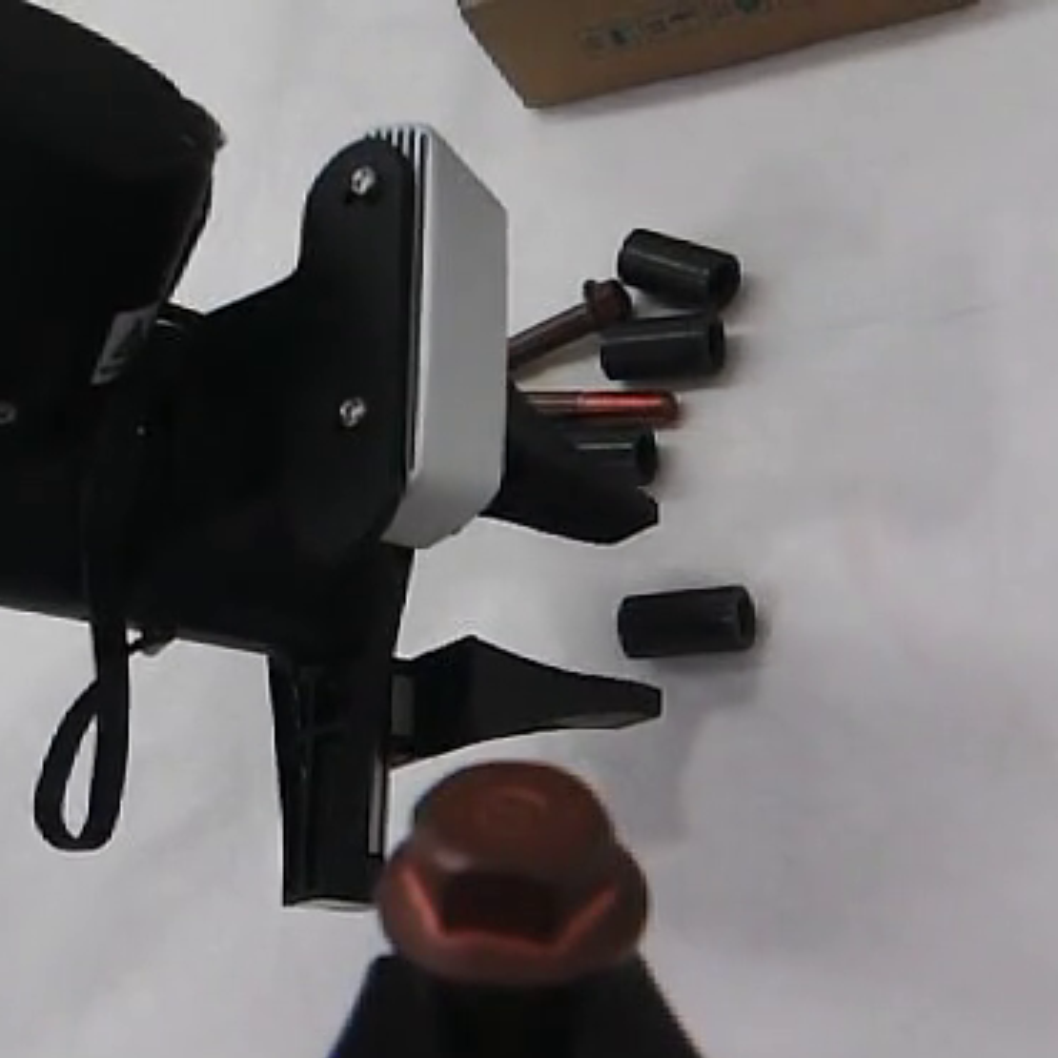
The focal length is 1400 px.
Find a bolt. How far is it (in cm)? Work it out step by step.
Location: (513, 887)
Edge pixels: (384, 876), (641, 876)
Size in pixels = 641 - 384 = 257 px
Real size ≈ 1.8 cm
Distance = focal length · real size / size in pixels = 1400 · 1.8 / 257 = 9.8 cm
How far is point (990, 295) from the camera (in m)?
0.380
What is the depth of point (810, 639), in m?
0.371
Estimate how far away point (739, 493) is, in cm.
39.6
